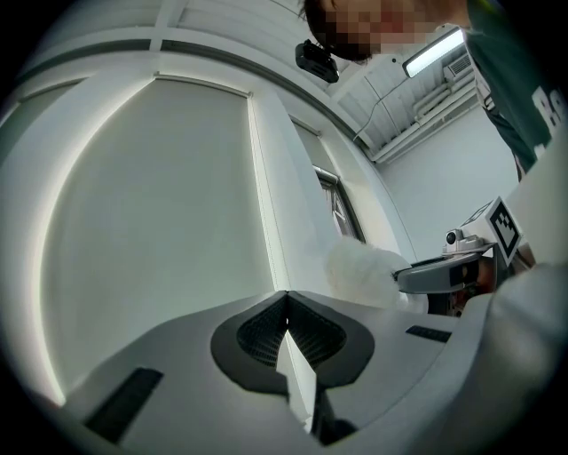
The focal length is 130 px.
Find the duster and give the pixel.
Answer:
(365,275)

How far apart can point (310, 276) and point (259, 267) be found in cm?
15.7

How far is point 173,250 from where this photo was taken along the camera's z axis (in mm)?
275

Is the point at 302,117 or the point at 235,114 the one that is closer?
the point at 235,114

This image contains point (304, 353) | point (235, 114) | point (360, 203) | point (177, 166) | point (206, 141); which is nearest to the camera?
point (304, 353)

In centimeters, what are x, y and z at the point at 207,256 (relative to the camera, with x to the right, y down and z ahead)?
(-20.3, 7.2, 31.7)

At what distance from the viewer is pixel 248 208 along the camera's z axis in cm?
44.1

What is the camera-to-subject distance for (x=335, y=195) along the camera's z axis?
1.077m

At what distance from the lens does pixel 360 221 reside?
968 millimetres

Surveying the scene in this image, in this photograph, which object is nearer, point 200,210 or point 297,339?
point 297,339

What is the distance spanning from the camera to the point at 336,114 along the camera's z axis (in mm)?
1119

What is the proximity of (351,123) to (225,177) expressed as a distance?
65.02 inches

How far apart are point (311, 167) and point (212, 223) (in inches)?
13.73

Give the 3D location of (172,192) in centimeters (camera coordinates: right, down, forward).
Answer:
(-32.9, -10.6, 31.8)

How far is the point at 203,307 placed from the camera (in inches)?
10.41

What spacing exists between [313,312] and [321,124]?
62.80 inches

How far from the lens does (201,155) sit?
41.3 centimetres

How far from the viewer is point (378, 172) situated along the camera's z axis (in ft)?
5.413
